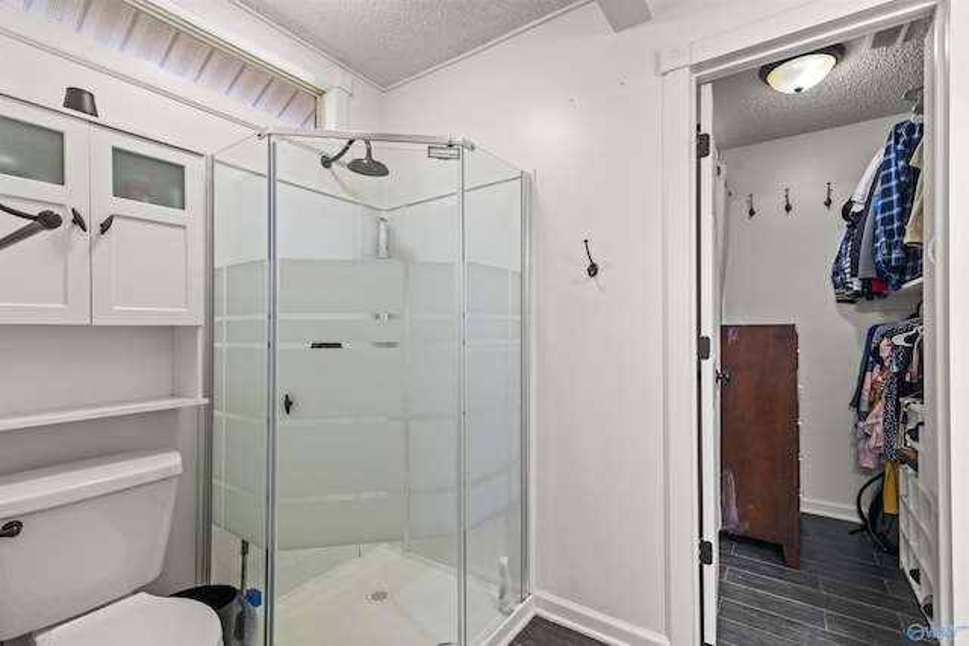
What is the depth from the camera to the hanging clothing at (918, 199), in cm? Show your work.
Opposite edges: (921, 139), (914, 246)
Real size across the view: about 34.6 cm
Apparent size = sqrt((921 - 914)^2 + (246 - 139)^2) = 107 px
Focal length: about 460 px
Distance from the camera = focal length * real size / apparent size = 460 * 34.6 / 107 = 148.7 cm
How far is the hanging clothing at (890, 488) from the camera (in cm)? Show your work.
Opposite edges: (891, 462), (890, 514)
Real size across the view: about 27.7 cm
Apparent size = sqrt((891 - 890)^2 + (514 - 462)^2) = 52 px
Distance from the camera = focal length * real size / apparent size = 460 * 27.7 / 52 = 245.0 cm
